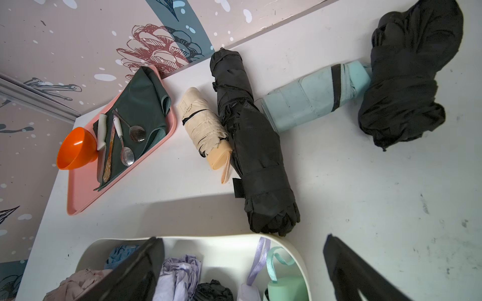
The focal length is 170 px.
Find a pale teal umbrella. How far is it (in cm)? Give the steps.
Location: (308, 102)
Edges: (308, 74), (325, 114)
Apparent span = √((325 − 308)² + (114 − 74)²) = 43 px
Physical span ≈ 6.7 cm
Depth = focal length × physical span ÷ apparent span = 170 × 6.7 ÷ 43 = 26.5 cm
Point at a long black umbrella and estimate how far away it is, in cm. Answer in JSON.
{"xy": [257, 156], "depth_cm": 23.7}
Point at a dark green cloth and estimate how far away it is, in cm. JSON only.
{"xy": [143, 99], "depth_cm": 46.0}
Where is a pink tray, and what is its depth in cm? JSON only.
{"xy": [78, 192], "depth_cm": 46.7}
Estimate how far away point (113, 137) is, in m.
0.475
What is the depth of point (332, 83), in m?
0.250
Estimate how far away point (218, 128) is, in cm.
30.1
